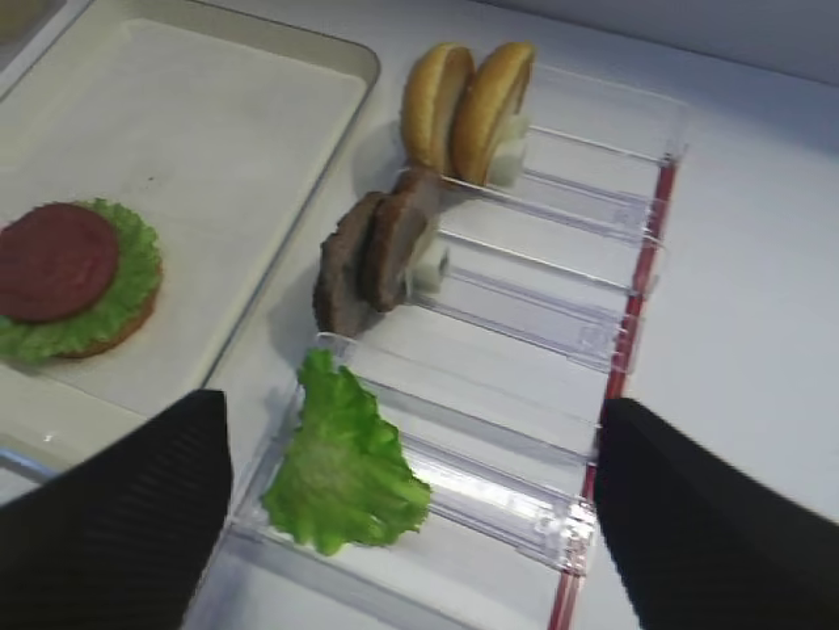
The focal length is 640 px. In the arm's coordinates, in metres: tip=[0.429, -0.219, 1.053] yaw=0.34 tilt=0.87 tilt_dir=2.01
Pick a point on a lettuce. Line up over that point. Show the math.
Lettuce: at (344, 467)
Spot straight below the gripper: (467, 563)
Error right in the image ≈ -0.056 m
Error up in the image ≈ 0.036 m
Image right, in the arm's axes = (cos(yaw), sin(yaw)) = (cos(0.34), sin(0.34)) = (0.943, 0.333)
Image up, in the arm's axes = (-sin(yaw), cos(yaw)) = (-0.333, 0.943)
Move = error right * image right + error up * image up = -0.056 * (0.943, 0.333) + 0.036 * (-0.333, 0.943) = (-0.065, 0.015) m
Goal = tip + move = (0.429, -0.219) + (-0.065, 0.015) = (0.364, -0.204) m
Length of the move = sqrt((-0.065)^2 + 0.015^2) = 0.067 m
Lined up before the move (within 0.02 m)? 0.067 >= 0.02, so no
